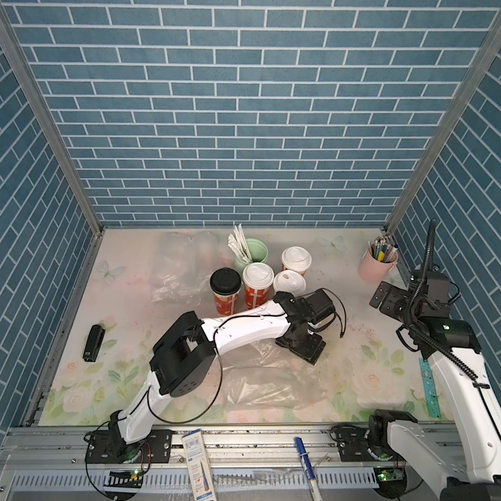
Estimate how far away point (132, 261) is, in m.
1.114
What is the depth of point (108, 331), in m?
0.950
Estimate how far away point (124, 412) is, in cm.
63.2
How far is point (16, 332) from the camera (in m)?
0.805
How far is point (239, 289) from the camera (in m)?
0.859
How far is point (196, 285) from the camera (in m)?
1.019
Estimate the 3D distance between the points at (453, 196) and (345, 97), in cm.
44.2
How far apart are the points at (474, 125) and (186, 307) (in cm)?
98.7
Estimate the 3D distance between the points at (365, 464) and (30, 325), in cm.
94.1
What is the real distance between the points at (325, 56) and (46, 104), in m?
0.789
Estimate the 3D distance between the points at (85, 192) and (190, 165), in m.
0.403
